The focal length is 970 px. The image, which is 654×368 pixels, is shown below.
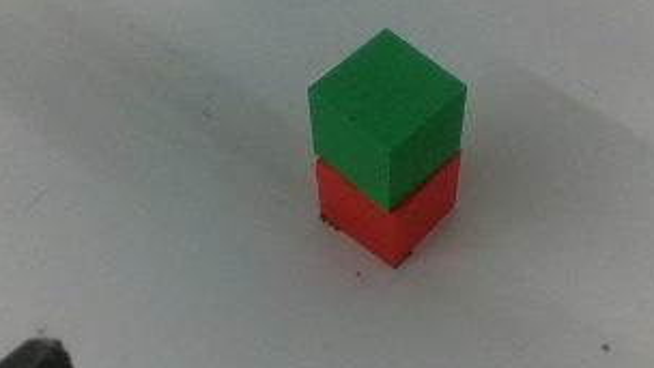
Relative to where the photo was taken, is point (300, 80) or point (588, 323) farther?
point (300, 80)

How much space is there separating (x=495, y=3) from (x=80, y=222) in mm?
268

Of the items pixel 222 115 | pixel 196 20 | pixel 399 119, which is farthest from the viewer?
pixel 196 20

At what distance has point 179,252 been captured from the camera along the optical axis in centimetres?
48.8

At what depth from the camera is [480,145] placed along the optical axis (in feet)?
1.70

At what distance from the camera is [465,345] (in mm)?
456

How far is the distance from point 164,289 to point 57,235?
2.59 inches

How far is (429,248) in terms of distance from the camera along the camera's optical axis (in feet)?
1.59

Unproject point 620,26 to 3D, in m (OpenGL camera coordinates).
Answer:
(0.169, 0.090, -0.559)

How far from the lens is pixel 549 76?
541 mm

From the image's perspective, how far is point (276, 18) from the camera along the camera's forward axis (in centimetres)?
56.9

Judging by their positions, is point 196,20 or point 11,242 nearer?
point 11,242

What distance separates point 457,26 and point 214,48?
141 millimetres

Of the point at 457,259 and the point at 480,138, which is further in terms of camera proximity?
the point at 480,138

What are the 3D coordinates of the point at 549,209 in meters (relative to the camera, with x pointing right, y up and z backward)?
(0.113, -0.013, -0.494)

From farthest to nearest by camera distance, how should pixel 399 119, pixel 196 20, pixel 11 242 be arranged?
pixel 196 20 > pixel 11 242 > pixel 399 119

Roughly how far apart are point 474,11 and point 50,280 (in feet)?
0.92

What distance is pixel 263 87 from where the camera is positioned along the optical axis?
0.54 meters

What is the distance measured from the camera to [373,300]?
18.50 inches

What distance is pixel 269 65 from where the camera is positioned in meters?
0.55

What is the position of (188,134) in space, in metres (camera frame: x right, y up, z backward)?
(-0.075, 0.027, -0.527)

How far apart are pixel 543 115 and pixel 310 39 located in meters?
0.14

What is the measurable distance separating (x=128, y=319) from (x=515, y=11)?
0.924 feet
